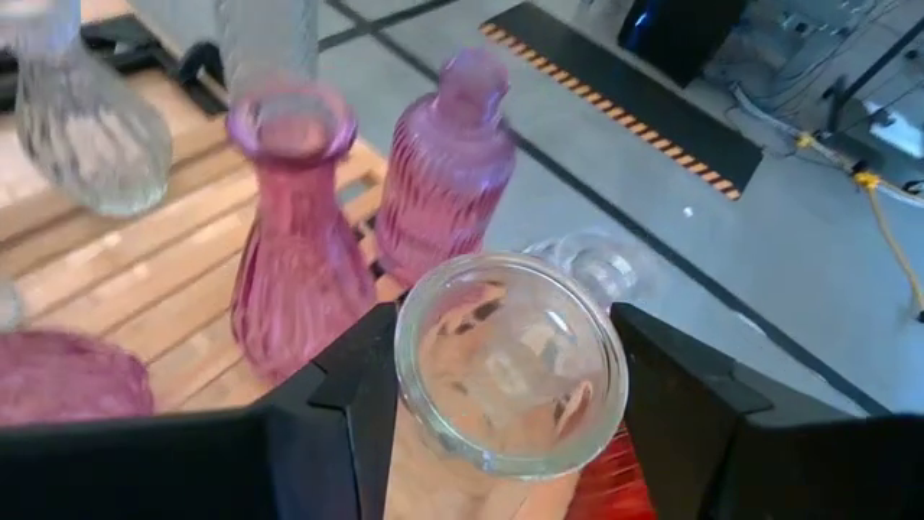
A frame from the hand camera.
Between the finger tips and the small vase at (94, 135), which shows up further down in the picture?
The finger tips are further down in the picture.
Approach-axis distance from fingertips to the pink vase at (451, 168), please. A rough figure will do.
Roughly 0.12 m.
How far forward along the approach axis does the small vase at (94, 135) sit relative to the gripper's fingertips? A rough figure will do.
About 0.14 m, forward only.
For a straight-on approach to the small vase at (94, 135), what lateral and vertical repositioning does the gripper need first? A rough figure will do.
Adjust 0.19 m left and 0.03 m up.
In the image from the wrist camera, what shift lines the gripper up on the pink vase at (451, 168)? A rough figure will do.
Shift it 0.01 m left and 0.02 m up.
